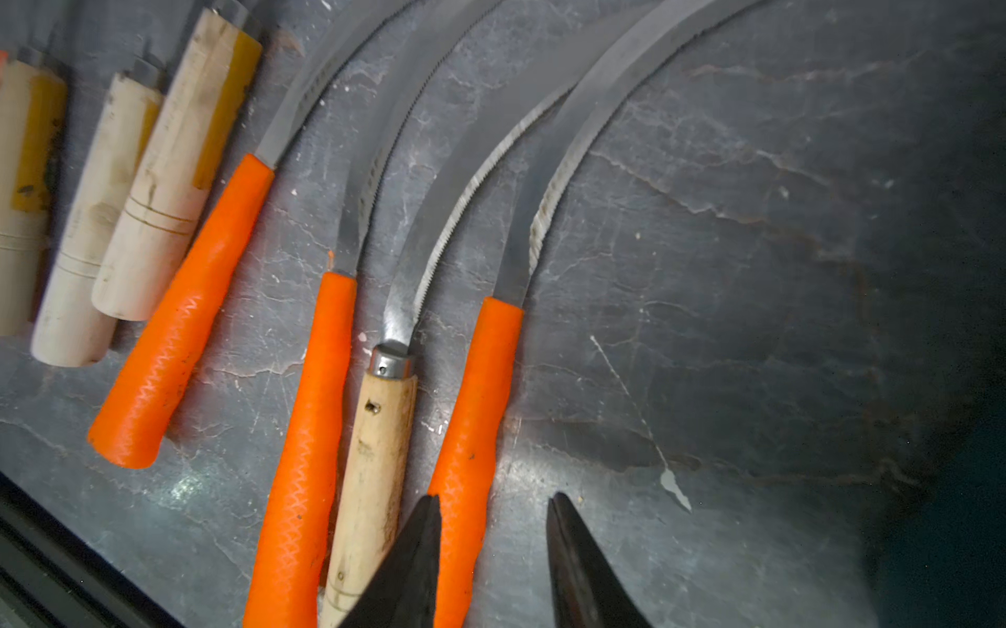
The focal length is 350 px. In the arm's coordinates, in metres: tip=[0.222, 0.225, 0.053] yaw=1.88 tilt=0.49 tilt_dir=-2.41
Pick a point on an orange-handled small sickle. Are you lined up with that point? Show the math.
Orange-handled small sickle: pixel (466, 463)
Where the gripper would land: (521, 448)
Error right in the picture ≈ -0.018 m
Error up in the picture ≈ -0.001 m
Picture right, in the arm's axes = (cos(yaw), sin(yaw)) = (cos(1.88), sin(1.88)) = (-0.304, 0.953)
Picture up, in the arm's axes = (-sin(yaw), cos(yaw)) = (-0.953, -0.304)
Move = error right × picture right + error up × picture up = -0.018 × (-0.304, 0.953) + (-0.001) × (-0.953, -0.304) = (0.006, -0.017) m
Target = tip + move = (0.222, 0.225) + (0.006, -0.017) = (0.228, 0.208) m
Length of the move = √(0.006² + (-0.017)²) = 0.018 m
Lined up (within 0.02 m)? 0.018 < 0.02, so yes
